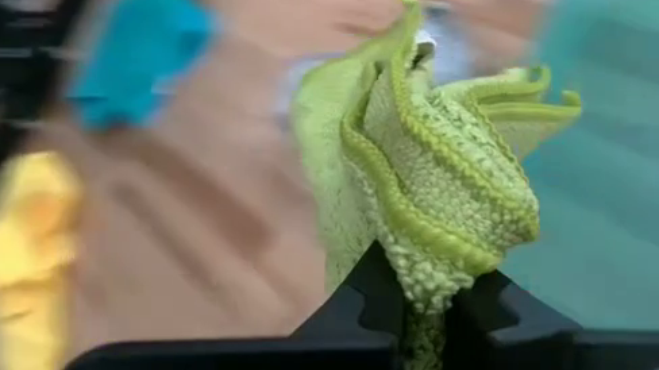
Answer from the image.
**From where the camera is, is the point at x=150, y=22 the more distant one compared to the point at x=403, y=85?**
yes

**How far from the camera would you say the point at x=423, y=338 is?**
0.078m

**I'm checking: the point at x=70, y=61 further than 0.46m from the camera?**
yes

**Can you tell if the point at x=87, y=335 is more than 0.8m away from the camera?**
no

